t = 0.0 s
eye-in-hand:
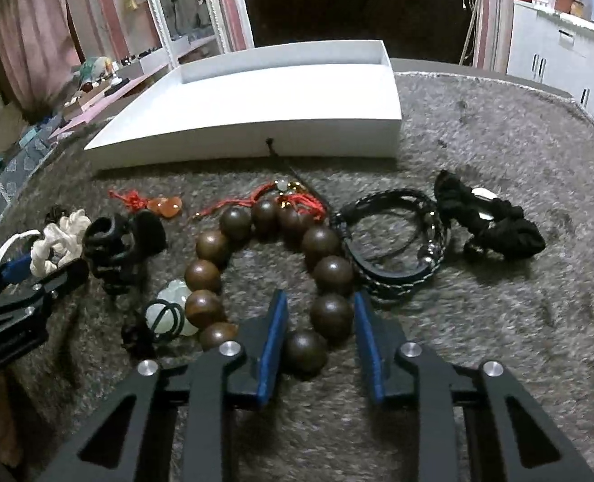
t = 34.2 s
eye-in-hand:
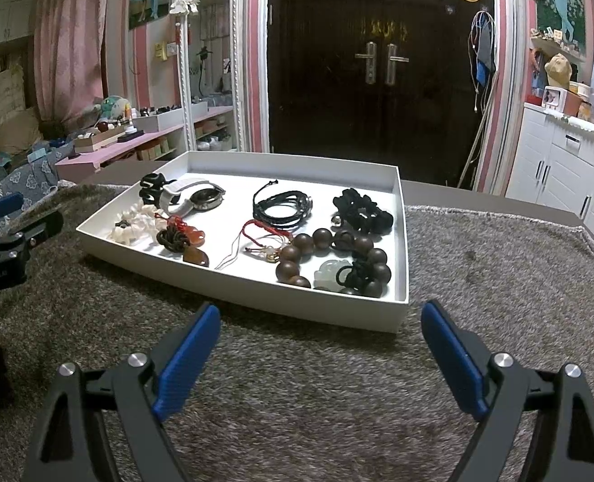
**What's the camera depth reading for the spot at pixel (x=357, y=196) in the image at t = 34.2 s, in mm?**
303 millimeters.

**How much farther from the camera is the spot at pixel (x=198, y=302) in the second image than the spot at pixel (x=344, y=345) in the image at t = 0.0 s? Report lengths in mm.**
92 millimeters.

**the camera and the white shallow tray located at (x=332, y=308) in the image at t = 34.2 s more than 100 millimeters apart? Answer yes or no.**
Yes.

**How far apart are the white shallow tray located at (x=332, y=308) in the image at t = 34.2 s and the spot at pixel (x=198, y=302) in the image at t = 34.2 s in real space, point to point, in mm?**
106 millimeters.

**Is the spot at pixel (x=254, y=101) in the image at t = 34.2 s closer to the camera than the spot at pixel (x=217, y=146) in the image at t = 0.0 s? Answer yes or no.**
No.

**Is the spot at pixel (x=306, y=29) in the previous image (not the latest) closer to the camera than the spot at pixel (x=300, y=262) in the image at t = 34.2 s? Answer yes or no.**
No.

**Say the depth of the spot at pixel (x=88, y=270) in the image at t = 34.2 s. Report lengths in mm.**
236 millimeters.

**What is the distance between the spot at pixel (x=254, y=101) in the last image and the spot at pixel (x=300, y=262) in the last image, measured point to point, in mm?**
1590 millimeters.

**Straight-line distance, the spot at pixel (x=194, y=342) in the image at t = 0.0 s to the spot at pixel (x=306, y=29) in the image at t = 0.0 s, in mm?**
1859 millimeters.

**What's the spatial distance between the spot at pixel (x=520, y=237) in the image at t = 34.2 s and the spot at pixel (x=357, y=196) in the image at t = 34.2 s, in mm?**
219 millimeters.

